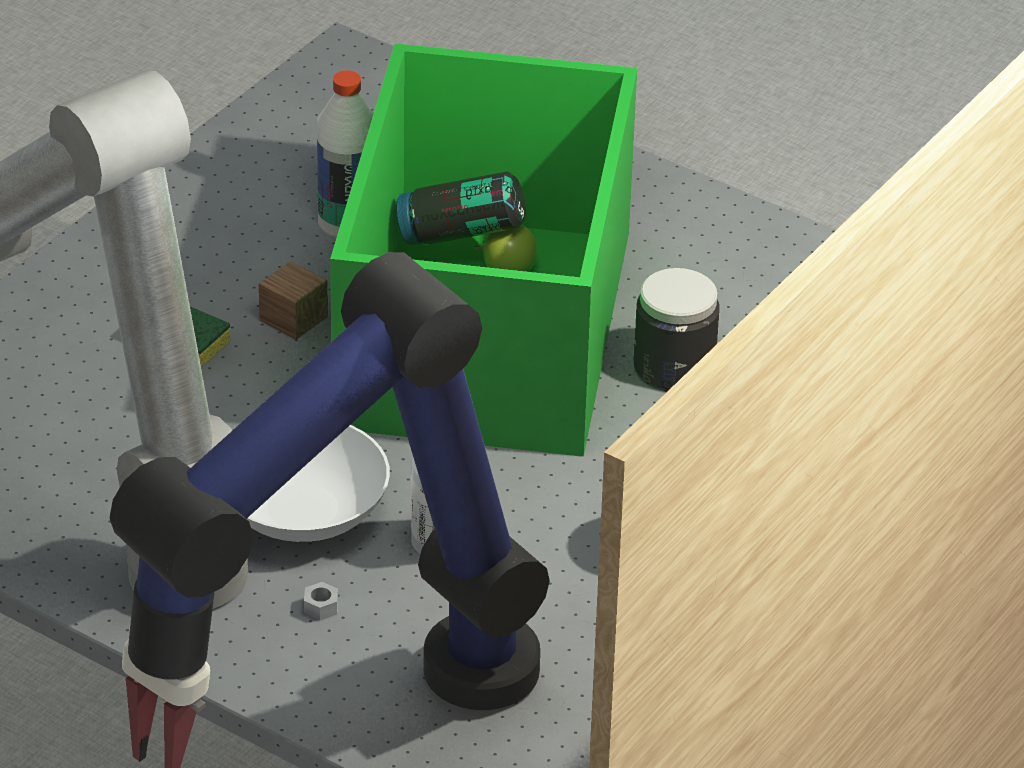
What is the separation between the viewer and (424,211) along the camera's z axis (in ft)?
13.660

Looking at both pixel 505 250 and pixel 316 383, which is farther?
pixel 505 250

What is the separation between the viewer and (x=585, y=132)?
13.762 feet

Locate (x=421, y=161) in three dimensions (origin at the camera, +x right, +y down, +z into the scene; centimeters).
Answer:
(-9.8, -24.1, 425.1)

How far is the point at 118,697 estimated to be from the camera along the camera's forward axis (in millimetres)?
4645

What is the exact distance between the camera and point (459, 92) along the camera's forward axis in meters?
4.186

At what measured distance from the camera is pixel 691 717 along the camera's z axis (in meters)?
3.518

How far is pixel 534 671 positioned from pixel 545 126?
73.0cm

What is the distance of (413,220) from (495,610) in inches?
26.25

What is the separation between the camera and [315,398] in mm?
3342

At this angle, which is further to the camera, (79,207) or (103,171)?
(79,207)

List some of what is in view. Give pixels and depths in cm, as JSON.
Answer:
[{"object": "jar", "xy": [674, 325], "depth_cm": 402.6}]

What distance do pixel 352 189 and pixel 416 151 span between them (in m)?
0.283

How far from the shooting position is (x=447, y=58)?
4.160 metres

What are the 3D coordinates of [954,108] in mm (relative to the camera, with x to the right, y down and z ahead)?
(632, -394, 5610)

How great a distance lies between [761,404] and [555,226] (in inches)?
36.98

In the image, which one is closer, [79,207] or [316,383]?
[316,383]

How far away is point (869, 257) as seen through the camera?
3.456m
